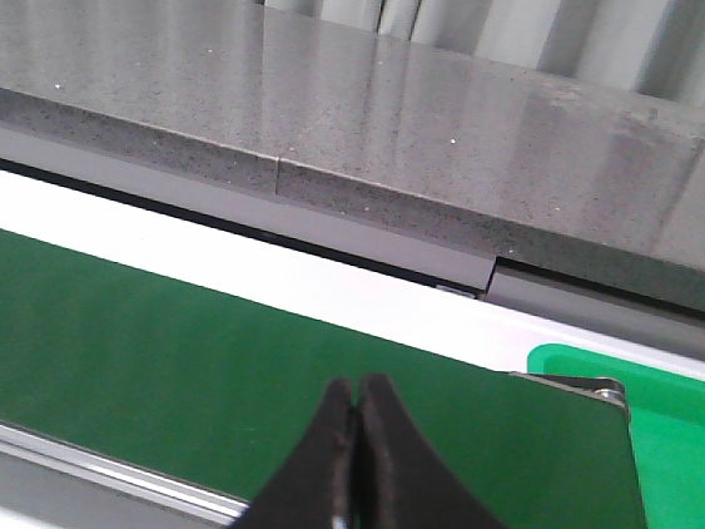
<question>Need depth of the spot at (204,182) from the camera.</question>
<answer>Looks like 583 millimetres.</answer>
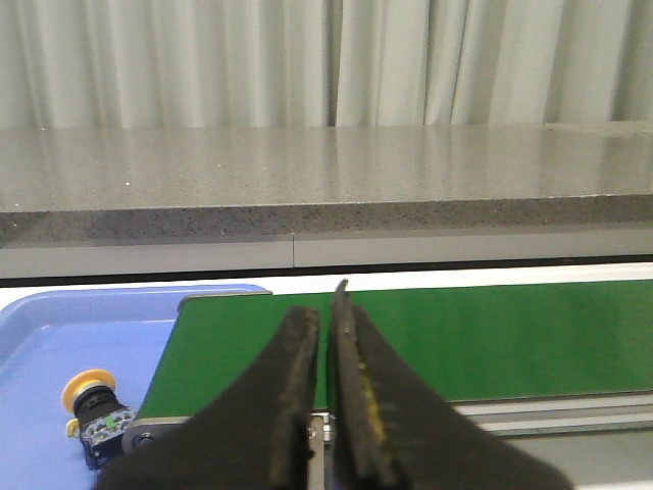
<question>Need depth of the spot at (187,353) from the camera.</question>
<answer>Looks like 362 millimetres.</answer>
